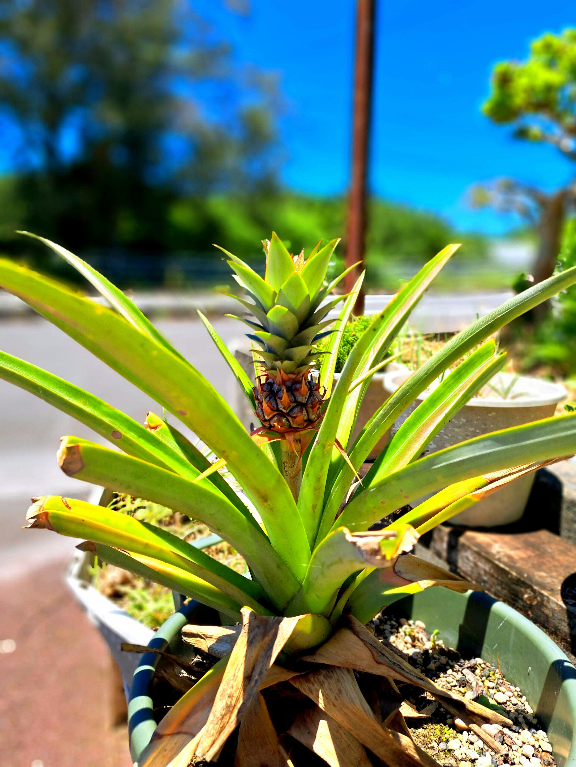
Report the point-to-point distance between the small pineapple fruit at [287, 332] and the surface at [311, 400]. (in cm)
6.3 centimetres.
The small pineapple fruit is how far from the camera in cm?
59.3 centimetres.
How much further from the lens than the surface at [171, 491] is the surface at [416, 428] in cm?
10.9 centimetres.
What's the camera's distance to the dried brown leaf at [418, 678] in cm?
58.3 centimetres.
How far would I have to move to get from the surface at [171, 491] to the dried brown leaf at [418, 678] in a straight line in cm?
25.7 centimetres.
